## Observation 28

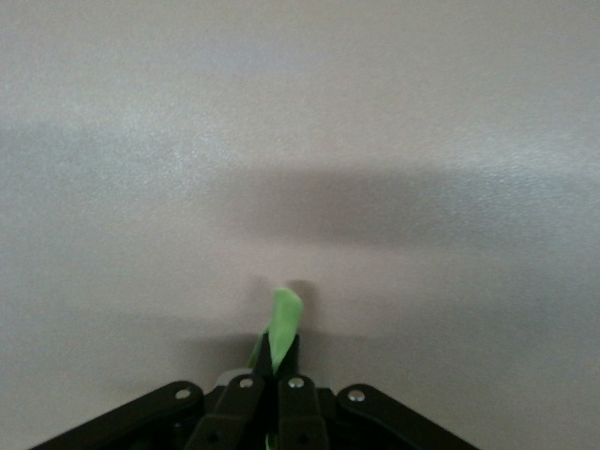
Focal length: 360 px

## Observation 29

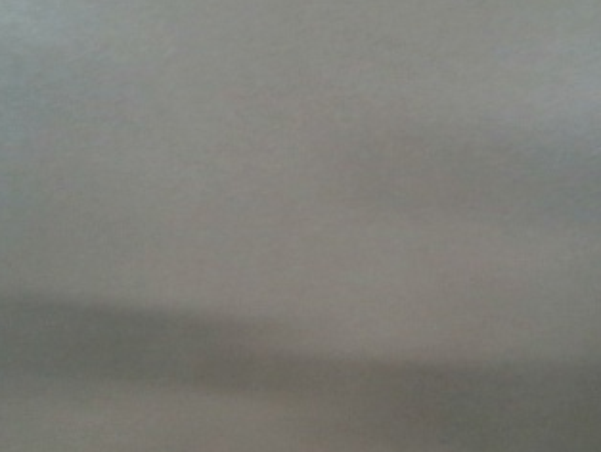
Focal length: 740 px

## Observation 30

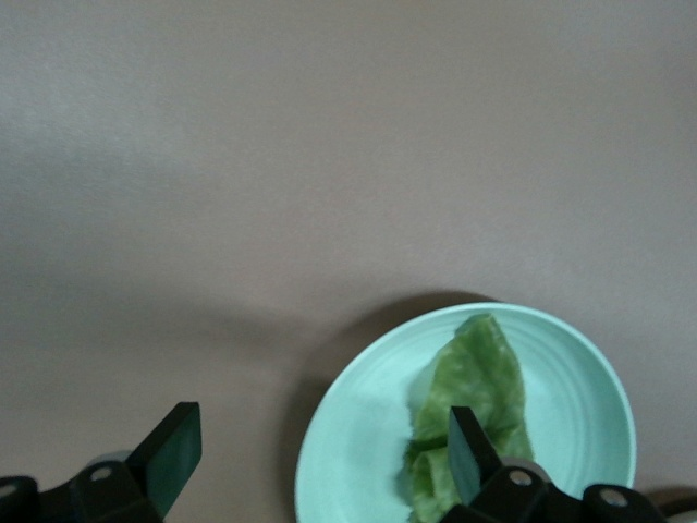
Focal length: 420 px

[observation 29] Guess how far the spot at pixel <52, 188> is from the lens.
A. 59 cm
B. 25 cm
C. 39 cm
B.
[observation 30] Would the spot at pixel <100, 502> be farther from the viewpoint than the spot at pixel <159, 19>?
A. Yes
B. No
B.
